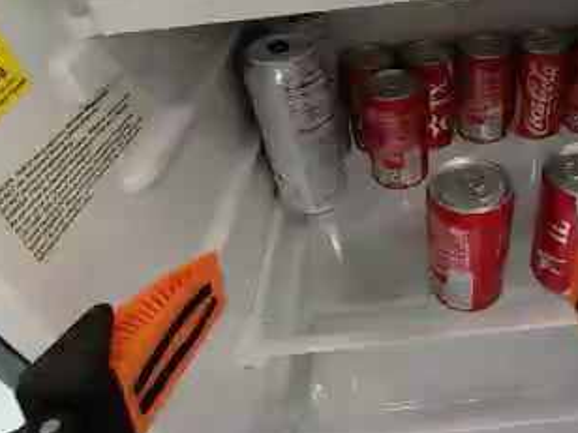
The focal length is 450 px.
**Question:** What's the distance to the point at (x=70, y=255) from the camera position, in cm?
**Answer:** 19.9 centimeters

**Question:** From the camera, how far is the tall silver metal can at (x=303, y=128), in cm?
**Answer:** 36.4 centimeters

**Question:** how far is the point at (x=359, y=124) from the tall silver metal can at (x=303, y=128) in real life
Report lengths in cm.
**Answer:** 8.0 centimeters

**Question:** In this picture, how far from the camera is the point at (x=6, y=366), in cm?
**Answer:** 20.0 centimeters

